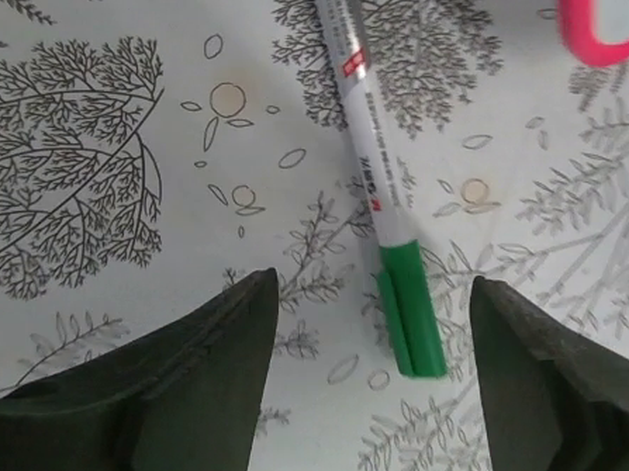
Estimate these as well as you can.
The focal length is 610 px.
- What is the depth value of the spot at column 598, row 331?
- 0.180m
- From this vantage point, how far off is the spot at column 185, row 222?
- 0.166m
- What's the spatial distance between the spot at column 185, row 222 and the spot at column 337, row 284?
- 0.045m
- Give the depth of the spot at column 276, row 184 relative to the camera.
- 0.165m
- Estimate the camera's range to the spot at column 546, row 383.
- 0.085m
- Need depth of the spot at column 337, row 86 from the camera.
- 0.160m
